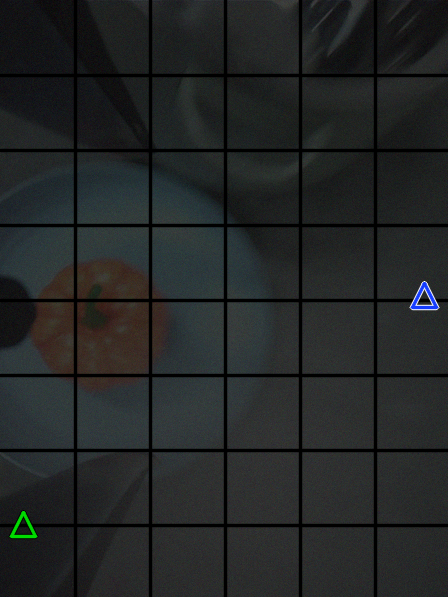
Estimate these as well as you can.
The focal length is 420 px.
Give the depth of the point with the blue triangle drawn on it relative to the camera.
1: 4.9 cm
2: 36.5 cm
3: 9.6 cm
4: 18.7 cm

2

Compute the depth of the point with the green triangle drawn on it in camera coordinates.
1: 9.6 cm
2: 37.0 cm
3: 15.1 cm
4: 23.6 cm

1

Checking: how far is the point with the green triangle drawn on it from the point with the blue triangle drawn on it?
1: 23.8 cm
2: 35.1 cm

2

